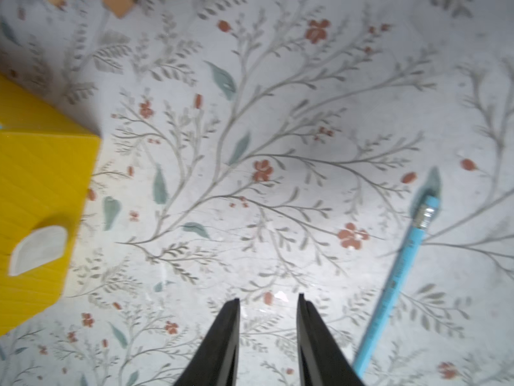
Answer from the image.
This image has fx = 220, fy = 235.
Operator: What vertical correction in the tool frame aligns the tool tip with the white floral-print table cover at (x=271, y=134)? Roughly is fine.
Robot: Move the gripper 5 cm up.
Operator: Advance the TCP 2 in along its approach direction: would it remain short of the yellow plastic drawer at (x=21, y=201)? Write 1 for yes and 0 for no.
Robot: 1
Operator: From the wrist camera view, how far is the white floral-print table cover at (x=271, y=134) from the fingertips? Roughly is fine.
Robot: I estimate 10 cm.
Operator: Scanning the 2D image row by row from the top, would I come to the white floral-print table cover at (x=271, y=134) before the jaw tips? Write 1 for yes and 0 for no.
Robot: 1.
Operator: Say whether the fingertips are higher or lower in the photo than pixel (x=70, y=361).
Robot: In the photo, the fingertips appear higher than pixel (x=70, y=361).
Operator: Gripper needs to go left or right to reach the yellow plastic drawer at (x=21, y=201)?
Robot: My answer: left.
